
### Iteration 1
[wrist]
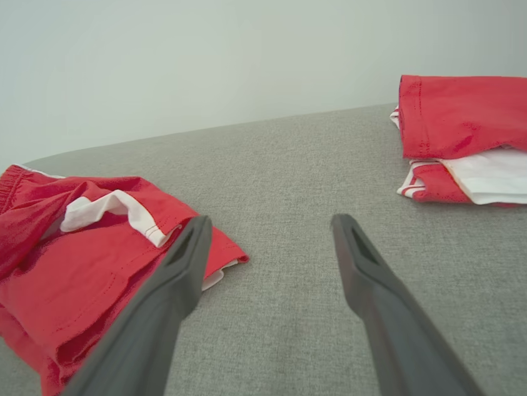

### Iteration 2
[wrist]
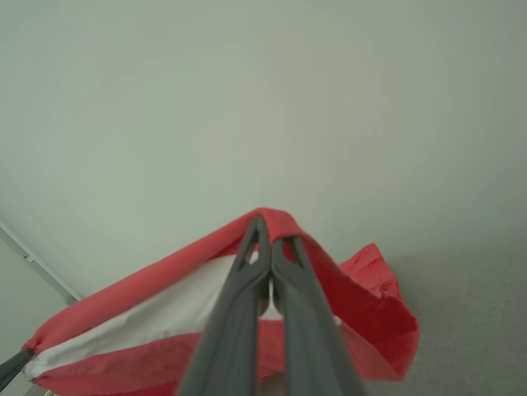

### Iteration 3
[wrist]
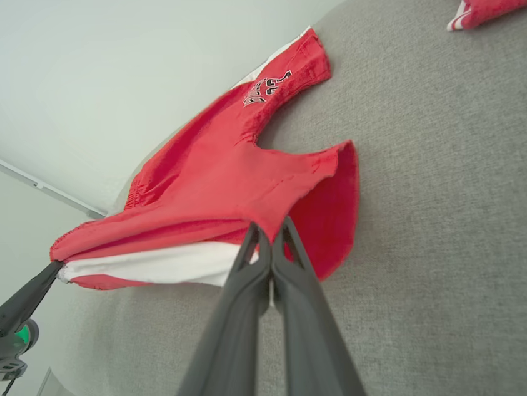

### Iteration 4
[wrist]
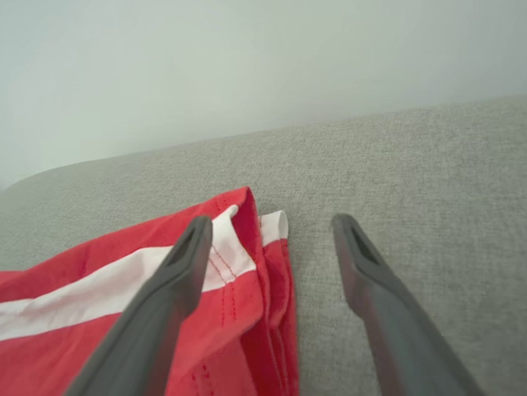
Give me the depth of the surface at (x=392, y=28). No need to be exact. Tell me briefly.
About 26 cm.
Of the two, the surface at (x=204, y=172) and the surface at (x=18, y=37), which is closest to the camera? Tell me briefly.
The surface at (x=204, y=172).
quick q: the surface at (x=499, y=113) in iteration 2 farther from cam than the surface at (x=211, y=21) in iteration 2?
no
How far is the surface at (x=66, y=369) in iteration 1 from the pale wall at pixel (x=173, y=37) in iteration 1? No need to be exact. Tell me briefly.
Somewhere around 50 cm.
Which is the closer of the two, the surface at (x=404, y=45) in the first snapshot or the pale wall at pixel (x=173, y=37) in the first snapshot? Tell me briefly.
The surface at (x=404, y=45) in the first snapshot is nearer.
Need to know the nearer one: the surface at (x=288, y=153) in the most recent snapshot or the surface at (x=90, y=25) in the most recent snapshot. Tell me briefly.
The closer one is the surface at (x=288, y=153) in the most recent snapshot.
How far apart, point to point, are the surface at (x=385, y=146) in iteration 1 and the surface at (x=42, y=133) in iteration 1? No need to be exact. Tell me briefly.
Somewhere around 72 cm.
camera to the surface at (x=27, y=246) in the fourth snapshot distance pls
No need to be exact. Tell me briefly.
I'd say 25 cm.
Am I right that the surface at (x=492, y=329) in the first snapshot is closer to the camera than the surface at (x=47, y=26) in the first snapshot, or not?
yes
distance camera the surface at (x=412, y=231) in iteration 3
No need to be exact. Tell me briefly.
Approximately 15 cm.
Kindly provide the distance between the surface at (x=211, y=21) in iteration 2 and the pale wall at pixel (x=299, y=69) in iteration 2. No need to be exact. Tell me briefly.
Roughly 13 cm.
